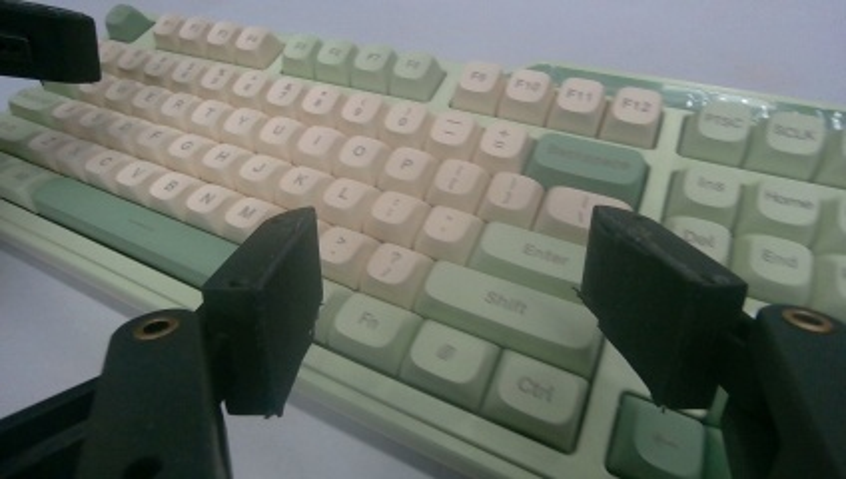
Q: Would moving the gripper leftward in the image take it from the green spacebar toward the Shift key located at (539, 324)?
A: no
Q: If the Shift key located at (539, 324) should be pushed toward the green spacebar, do the fingers go on its left or right side in the camera image?
A: right
